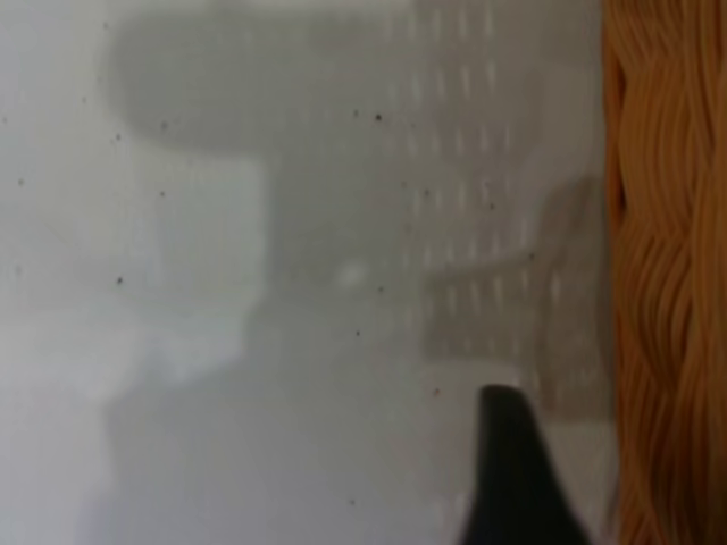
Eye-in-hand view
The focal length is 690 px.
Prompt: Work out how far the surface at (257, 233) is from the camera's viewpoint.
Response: roughly 16.6 centimeters

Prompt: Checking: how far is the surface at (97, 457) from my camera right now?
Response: roughly 17.0 centimeters

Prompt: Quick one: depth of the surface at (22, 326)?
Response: roughly 16.2 centimeters

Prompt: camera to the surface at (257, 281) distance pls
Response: roughly 16.7 centimeters

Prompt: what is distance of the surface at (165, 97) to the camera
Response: roughly 15.8 centimeters

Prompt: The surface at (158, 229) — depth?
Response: roughly 16.2 centimeters

